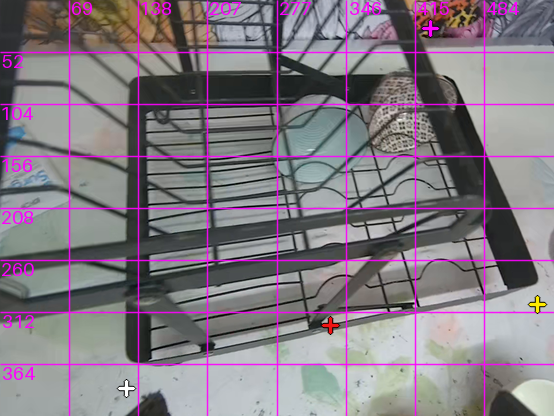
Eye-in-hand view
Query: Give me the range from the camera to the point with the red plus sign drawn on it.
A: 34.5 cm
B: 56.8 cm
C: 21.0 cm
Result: A
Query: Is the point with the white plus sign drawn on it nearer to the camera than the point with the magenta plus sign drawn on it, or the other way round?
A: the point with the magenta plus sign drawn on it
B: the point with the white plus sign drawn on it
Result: B
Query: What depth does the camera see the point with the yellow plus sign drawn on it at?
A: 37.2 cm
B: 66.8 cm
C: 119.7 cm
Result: A
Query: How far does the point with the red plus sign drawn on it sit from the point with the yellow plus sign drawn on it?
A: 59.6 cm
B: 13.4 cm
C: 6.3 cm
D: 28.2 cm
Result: D
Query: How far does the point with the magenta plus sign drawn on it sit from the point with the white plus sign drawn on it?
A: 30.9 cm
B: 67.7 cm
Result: B
